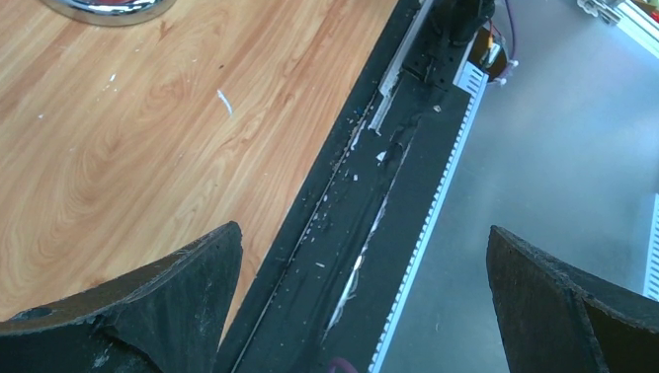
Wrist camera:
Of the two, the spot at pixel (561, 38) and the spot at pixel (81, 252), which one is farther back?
Farther: the spot at pixel (561, 38)
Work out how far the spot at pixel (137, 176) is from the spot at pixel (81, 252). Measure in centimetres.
roughly 8.0 cm
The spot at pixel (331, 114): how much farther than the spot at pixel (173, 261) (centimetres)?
Around 38.2 cm, I think.
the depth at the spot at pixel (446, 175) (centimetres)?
The depth is 51.3 cm.
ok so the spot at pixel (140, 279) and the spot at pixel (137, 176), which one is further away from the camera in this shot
It would be the spot at pixel (137, 176).
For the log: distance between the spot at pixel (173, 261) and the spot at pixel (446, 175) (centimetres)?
Looks like 44.5 cm.
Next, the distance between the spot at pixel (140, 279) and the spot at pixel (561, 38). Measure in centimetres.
approx 74.3 cm
